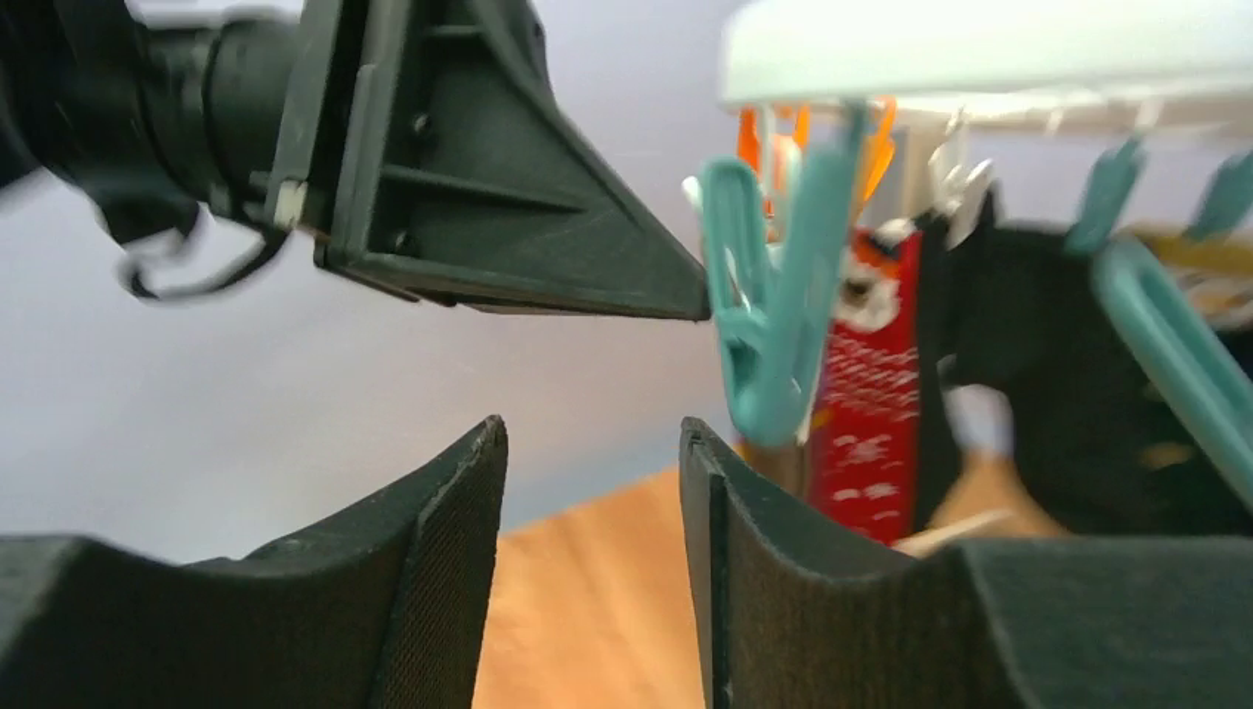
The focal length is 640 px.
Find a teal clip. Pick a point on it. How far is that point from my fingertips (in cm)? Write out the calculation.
Where the fingertips would meet: pixel (595, 434), depth ≈ 14.9 cm
Teal clip: pixel (772, 318), depth ≈ 14.4 cm
Forward = object depth - fingertip depth = 14.4 - 14.9 = -0.5 cm
Right of the fingertips ≈ 4.0 cm
Down from the fingertips ≈ -2.7 cm
Straight-line distance = √(forward² + right² + down²) = √((-0.5)² + 4.0² + (-2.7)²) = 4.9 cm
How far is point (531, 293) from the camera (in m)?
0.15
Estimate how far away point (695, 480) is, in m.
0.12
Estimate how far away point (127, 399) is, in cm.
51.9
